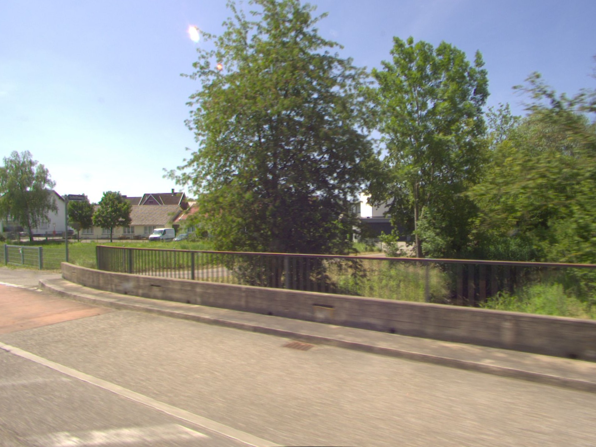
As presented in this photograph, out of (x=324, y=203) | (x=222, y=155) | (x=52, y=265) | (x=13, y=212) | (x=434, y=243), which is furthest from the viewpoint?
(x=13, y=212)

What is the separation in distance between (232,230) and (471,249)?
22.3 meters

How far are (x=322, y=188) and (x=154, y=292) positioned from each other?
551 centimetres

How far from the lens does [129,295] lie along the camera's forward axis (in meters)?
7.99

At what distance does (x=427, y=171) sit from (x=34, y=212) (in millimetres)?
61562

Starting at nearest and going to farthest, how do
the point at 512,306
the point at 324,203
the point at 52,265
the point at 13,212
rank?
the point at 324,203
the point at 512,306
the point at 52,265
the point at 13,212

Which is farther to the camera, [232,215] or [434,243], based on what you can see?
[434,243]

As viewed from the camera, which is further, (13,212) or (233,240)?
(13,212)

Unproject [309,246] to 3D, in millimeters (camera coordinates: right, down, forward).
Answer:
(381, 734, 11942)

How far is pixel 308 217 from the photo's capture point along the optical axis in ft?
34.6

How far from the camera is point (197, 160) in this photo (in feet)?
37.9

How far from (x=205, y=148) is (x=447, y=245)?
54.8 feet

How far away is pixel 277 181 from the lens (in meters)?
11.7

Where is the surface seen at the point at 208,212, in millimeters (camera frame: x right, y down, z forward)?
(-2349, -268, 9777)

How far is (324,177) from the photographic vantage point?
425 inches

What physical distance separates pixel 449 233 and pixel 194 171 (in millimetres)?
17388

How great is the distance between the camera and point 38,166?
207 feet

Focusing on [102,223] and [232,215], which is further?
[102,223]

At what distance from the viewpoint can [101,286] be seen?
8.82 metres

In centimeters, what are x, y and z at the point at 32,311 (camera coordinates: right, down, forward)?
(-500, 160, 708)

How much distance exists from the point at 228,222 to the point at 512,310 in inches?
435

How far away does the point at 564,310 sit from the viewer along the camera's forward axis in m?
12.1

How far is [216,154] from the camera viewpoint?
11.6 m
